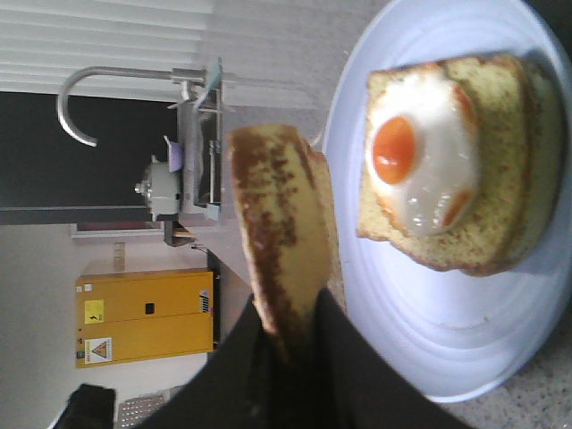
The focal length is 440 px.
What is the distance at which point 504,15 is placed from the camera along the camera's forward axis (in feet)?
0.615

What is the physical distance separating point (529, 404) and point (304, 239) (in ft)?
0.572

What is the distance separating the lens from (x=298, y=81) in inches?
19.75

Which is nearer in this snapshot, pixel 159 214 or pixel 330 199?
pixel 330 199

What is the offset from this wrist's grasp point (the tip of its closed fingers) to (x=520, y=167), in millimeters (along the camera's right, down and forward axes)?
(91, -46, 58)

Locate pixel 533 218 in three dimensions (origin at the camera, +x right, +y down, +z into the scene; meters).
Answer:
(0.099, 0.006, 0.177)

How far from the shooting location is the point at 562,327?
18.6cm

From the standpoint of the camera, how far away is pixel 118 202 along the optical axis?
200.6cm

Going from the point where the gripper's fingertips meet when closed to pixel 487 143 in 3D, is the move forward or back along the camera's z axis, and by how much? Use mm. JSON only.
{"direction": "forward", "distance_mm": 71}

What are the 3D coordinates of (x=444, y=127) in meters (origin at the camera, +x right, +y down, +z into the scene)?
(0.074, -0.035, 0.204)

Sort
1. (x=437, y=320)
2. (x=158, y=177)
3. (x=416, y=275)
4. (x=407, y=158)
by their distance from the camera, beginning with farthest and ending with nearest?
(x=158, y=177), (x=416, y=275), (x=437, y=320), (x=407, y=158)

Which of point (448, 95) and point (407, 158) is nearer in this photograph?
point (448, 95)

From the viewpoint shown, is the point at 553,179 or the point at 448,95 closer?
the point at 553,179

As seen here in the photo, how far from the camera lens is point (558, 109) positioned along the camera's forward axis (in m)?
0.167

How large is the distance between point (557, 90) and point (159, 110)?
6.369ft

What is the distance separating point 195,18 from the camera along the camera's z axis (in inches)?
46.77

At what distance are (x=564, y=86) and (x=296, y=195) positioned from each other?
126 mm

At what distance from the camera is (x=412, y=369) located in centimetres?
25.0

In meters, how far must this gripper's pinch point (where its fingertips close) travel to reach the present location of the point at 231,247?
0.762

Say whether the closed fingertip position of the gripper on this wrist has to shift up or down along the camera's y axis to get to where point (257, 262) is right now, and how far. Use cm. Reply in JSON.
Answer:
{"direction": "up", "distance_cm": 2.0}

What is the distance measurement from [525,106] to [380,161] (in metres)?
0.089

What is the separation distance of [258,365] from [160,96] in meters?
1.926

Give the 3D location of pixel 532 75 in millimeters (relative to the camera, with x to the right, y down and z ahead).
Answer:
(97, -50, 173)

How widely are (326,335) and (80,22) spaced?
1.343 metres

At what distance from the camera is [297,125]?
1.659 ft

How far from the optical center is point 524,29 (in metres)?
0.176

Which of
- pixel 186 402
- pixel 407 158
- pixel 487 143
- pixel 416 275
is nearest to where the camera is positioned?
pixel 186 402
